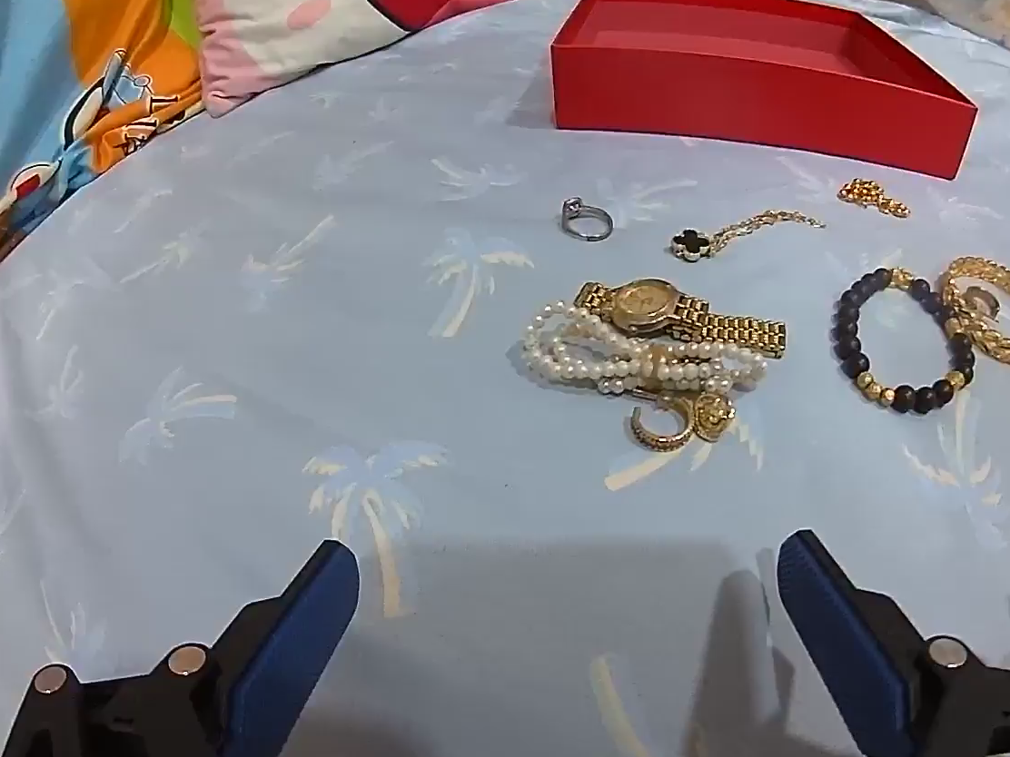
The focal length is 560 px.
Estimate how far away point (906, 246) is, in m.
0.210
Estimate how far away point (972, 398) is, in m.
0.154
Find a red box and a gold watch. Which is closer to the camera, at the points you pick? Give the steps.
Red box: pixel (677, 60), depth ≈ 24.4 cm
Gold watch: pixel (641, 306), depth ≈ 17.5 cm
Comparison: 17.5 < 24.4
Closer: gold watch
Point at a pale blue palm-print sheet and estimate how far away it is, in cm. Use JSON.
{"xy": [570, 744], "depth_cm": 10.0}
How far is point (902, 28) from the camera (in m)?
0.409
